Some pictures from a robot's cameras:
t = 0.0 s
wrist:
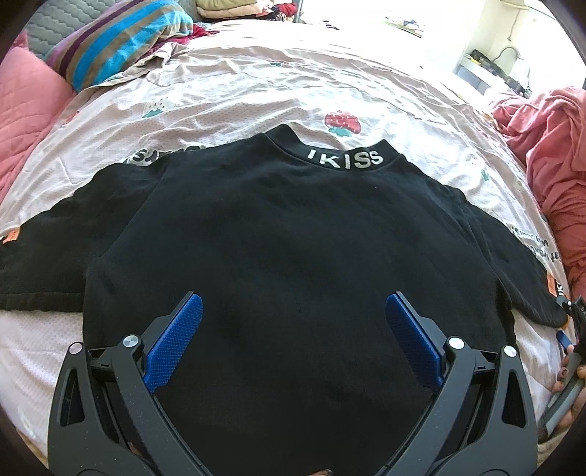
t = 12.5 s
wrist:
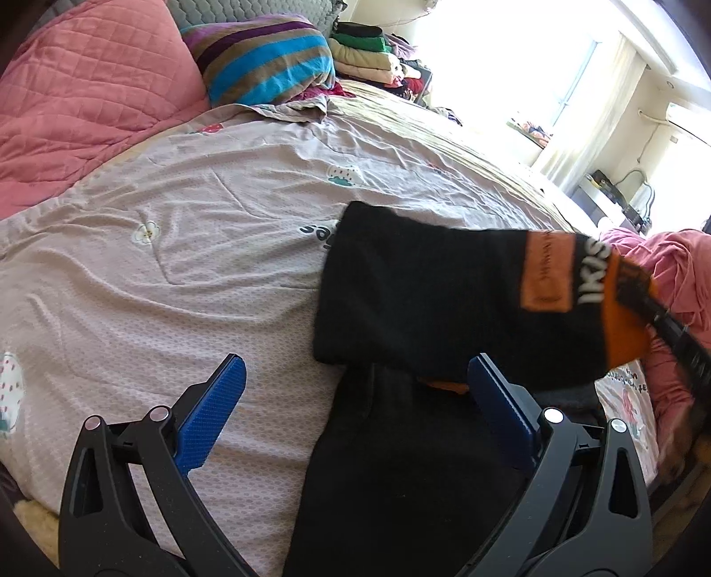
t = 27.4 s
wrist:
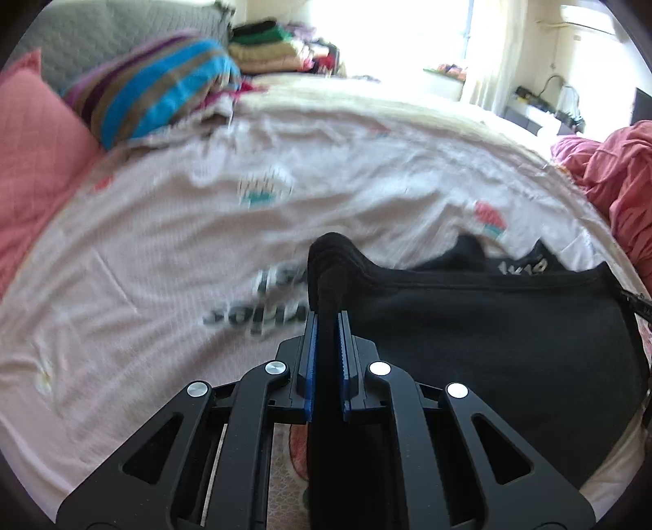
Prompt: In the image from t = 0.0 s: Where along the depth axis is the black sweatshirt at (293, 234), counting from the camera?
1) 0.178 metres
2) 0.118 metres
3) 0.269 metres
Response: 1

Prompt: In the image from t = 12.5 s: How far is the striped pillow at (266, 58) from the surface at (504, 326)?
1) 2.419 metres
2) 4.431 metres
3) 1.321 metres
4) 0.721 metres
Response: 4

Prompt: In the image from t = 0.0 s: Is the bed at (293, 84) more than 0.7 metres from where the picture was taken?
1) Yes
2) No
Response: 2

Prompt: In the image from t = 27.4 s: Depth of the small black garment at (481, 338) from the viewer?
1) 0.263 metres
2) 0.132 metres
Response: 2

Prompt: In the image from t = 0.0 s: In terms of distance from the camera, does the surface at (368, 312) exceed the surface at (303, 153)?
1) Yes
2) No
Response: 2

